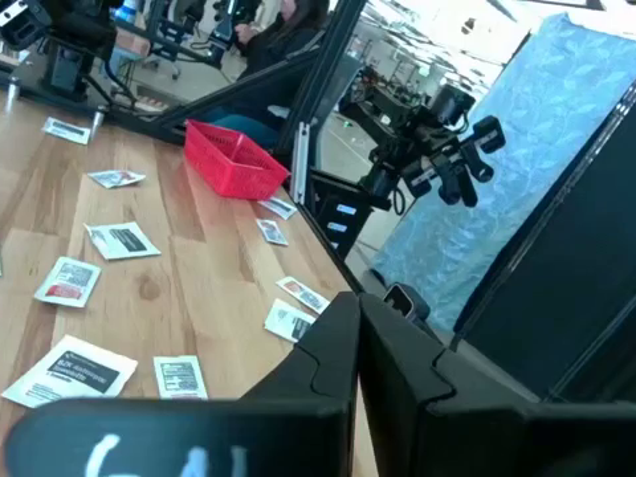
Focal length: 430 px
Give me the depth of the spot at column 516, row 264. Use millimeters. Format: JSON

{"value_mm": 1664}

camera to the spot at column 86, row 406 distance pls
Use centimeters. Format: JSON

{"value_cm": 3.4}

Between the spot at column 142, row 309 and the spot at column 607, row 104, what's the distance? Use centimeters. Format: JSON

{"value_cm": 169.4}

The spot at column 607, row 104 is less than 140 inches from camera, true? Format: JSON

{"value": true}

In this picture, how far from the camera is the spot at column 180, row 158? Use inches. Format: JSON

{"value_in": 26.4}

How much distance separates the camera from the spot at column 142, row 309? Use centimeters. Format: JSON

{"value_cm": 33.8}

